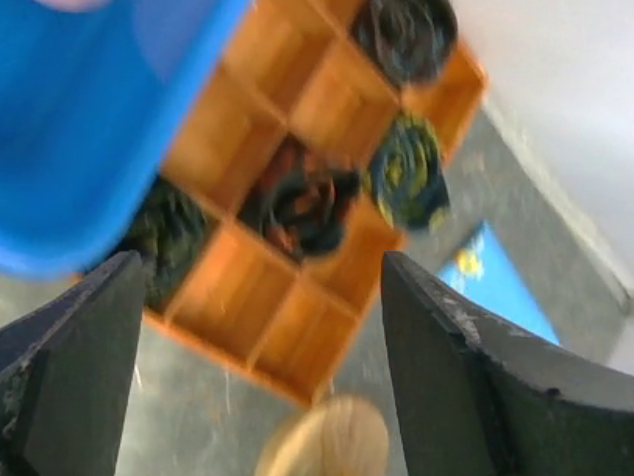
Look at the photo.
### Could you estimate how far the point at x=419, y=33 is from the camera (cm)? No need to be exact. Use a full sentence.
The point at x=419, y=33 lies at roughly 48 centimetres from the camera.

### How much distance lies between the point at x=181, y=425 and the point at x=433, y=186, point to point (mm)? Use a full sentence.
Measured point to point, the point at x=181, y=425 and the point at x=433, y=186 are 291 millimetres apart.

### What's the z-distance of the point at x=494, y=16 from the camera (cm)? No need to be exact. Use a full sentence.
The point at x=494, y=16 is at a depth of 53 centimetres.

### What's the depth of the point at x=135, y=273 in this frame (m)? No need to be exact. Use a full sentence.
The point at x=135, y=273 lies at roughly 0.14 metres from the camera.

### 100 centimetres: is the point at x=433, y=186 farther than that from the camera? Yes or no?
No

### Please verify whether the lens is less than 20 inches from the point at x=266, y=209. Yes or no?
Yes

